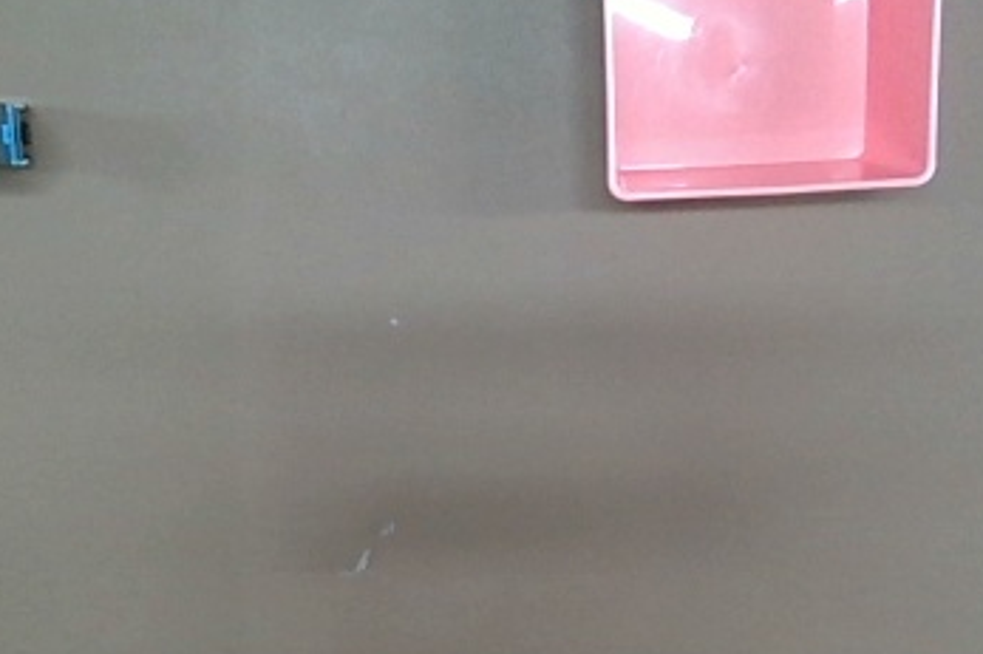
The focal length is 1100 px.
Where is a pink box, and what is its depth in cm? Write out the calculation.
Position in the image: (771, 58)
Edge pixels: (606, 70), (935, 53)
Apparent size = √((935 - 606)² + (70 - 53)²) = 329 px
Physical size ≈ 15.0 cm
Distance from the camera = focal length · physical size / apparent size = 1100 · 15.0 / 329 = 50.2 cm
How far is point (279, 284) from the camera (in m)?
0.564
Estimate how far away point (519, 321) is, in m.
0.570
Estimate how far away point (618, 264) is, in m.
0.562
